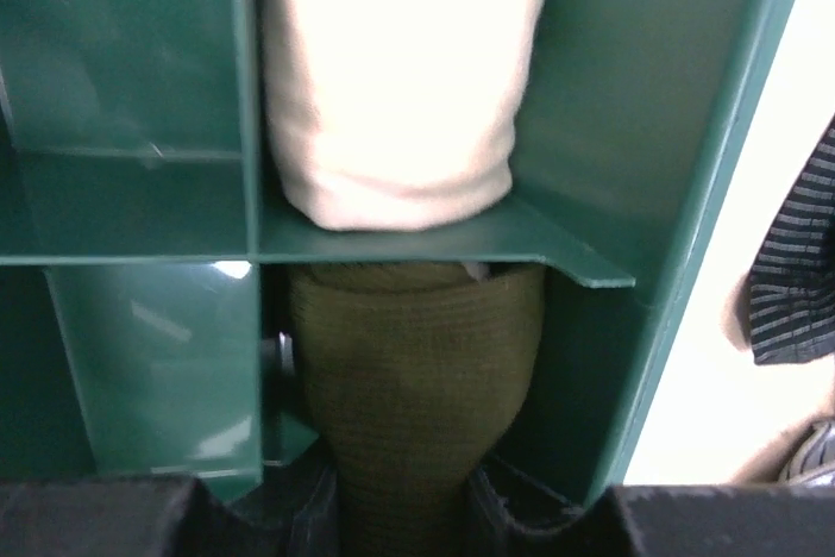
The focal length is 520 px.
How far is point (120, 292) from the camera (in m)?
0.146
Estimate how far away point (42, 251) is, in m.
0.074
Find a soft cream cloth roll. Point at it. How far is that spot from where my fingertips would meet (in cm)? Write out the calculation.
Where the fingertips would meet: at (403, 419), depth: about 14.6 cm
Soft cream cloth roll: at (396, 76), depth: about 7.5 cm
Forward = object depth - fingertip depth = 7.5 - 14.6 = -7.1 cm
Right of the fingertips: about 0.0 cm
Down from the fingertips: about -6.7 cm
Total distance = sqrt(forward^2 + right^2 + down^2) = sqrt((-7.1)^2 + 0.0^2 + (-6.7)^2) = 9.8 cm
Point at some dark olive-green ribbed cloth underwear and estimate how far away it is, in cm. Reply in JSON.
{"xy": [414, 336], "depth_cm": 8.5}
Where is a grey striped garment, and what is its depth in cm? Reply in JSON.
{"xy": [827, 276], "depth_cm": 17.6}
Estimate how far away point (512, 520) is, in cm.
6.5
